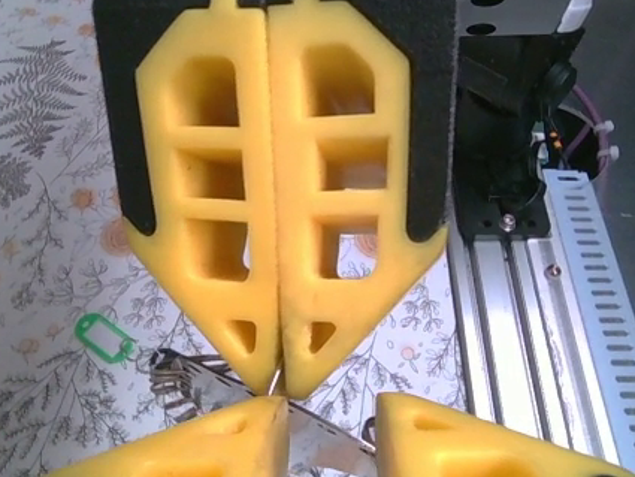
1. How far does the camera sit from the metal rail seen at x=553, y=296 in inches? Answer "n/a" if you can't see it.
17.3 in.
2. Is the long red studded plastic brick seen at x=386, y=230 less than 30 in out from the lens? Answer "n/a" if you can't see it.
n/a
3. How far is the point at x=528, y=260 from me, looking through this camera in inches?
The camera is 18.0 in from the point at x=528, y=260.
